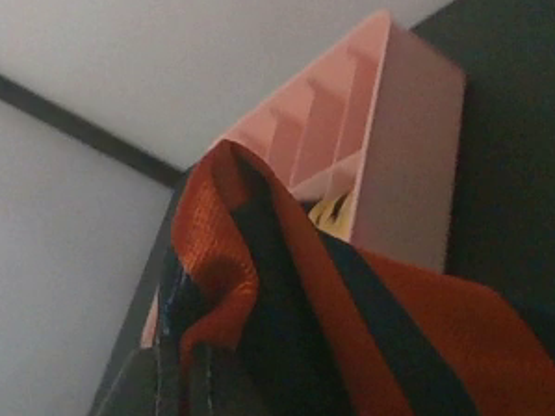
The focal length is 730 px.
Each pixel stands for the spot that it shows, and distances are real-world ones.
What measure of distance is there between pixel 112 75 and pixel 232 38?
0.783 feet

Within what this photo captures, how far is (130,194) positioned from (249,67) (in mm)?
402

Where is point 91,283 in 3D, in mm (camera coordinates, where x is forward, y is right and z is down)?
(1117, -288, 117)

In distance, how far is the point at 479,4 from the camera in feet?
2.015

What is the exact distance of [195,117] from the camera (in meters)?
1.031

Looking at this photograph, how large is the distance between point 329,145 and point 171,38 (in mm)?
325

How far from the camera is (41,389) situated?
1045 mm

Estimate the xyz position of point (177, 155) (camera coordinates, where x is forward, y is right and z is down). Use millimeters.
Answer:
(1163, -162, -85)

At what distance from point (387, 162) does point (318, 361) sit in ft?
1.268

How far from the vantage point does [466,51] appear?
59.8cm

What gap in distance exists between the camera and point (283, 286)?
10.8 centimetres

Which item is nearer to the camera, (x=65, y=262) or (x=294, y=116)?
(x=294, y=116)

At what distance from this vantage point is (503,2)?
58.5 cm

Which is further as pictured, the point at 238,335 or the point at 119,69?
the point at 119,69

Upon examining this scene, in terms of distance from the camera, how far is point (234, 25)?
2.635 feet

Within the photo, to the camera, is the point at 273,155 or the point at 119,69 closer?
the point at 273,155

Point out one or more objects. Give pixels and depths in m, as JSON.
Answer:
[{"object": "cloth", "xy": [413, 387], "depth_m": 0.121}]

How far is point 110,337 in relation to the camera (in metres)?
1.114
